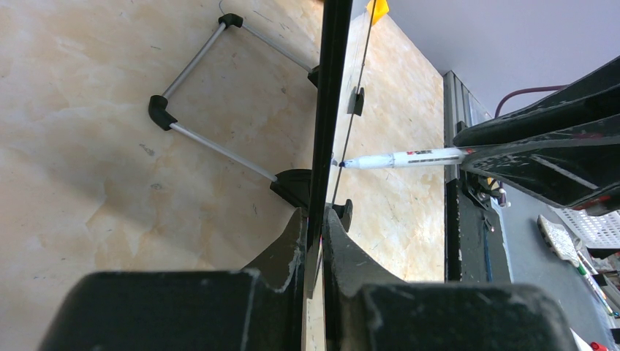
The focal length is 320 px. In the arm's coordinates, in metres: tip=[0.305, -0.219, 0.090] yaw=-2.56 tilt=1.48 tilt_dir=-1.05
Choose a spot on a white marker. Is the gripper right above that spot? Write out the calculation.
White marker: pixel (450, 155)
Spot straight below the gripper: (242, 264)
Gap right in the image ≈ 0.075 m
Gap up in the image ≈ 0.047 m
Image right, in the arm's axes = (cos(yaw), sin(yaw)) = (cos(-2.56), sin(-2.56)) = (-0.836, -0.549)
Image up, in the arm's axes = (-sin(yaw), cos(yaw)) = (0.549, -0.836)
Move = gap right · image right + gap up · image up = 0.075 · (-0.836, -0.549) + 0.047 · (0.549, -0.836) = (-0.037, -0.080) m
New position = tip + move = (0.305, -0.219) + (-0.037, -0.080) = (0.268, -0.299) m
Distance to move = √((-0.037)² + (-0.080)²) = 0.088 m
Lined up (within 0.02 m)? 0.088 ≥ 0.02, so no
